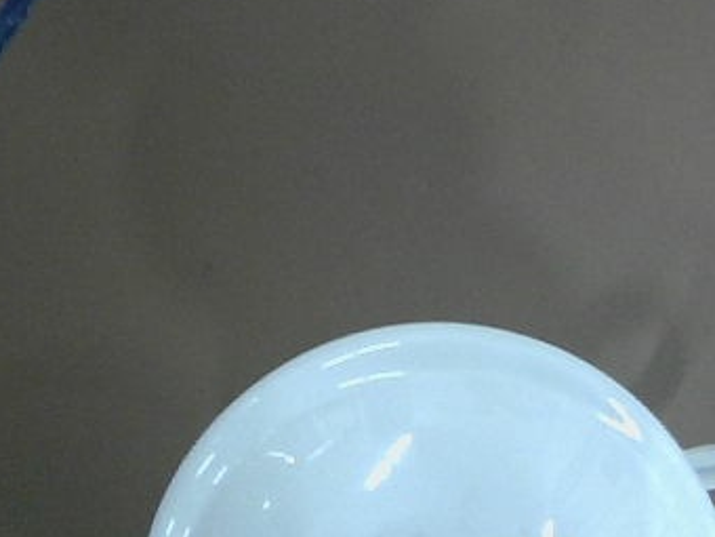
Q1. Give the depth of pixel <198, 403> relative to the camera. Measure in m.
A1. ~0.308 m

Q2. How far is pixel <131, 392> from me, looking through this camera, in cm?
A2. ~30.8 cm

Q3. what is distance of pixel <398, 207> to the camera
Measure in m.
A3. ~0.303 m

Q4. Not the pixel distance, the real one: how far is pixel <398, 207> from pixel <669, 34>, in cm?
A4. ~10.0 cm

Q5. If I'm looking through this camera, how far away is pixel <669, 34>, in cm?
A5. ~29.8 cm

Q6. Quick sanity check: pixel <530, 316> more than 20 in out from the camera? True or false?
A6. false

